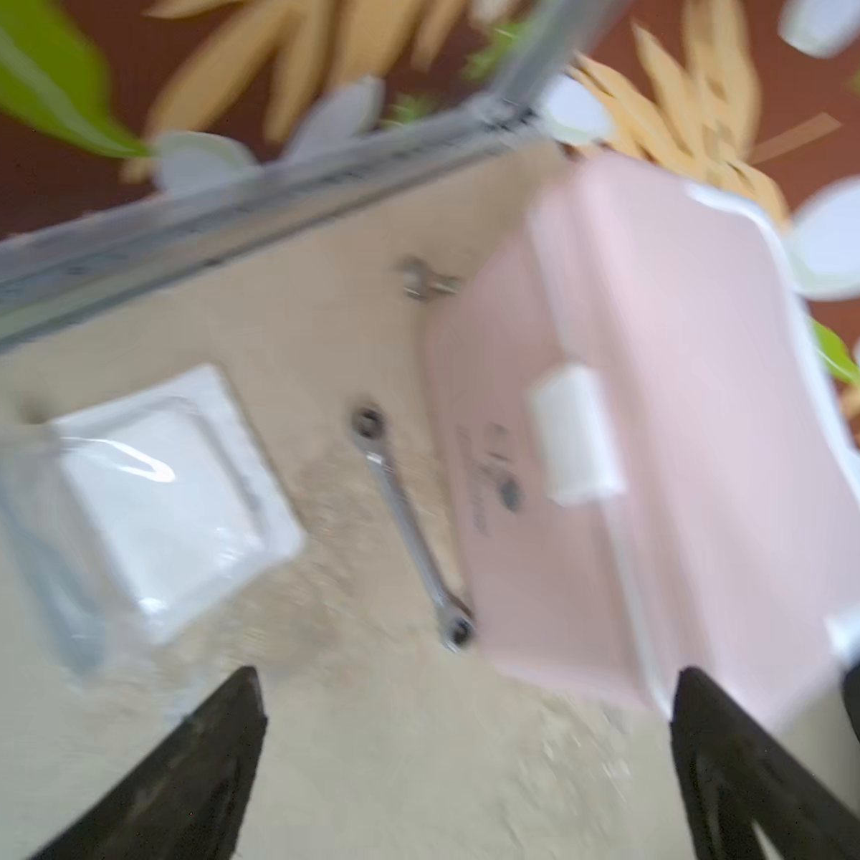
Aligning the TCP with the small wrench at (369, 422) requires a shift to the left.
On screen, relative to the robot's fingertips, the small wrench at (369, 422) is higher.
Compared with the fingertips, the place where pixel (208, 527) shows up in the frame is higher.
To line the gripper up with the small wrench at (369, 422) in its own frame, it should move 57 millimeters left and 36 millimeters down.
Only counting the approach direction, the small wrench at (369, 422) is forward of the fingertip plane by 185 millimeters.
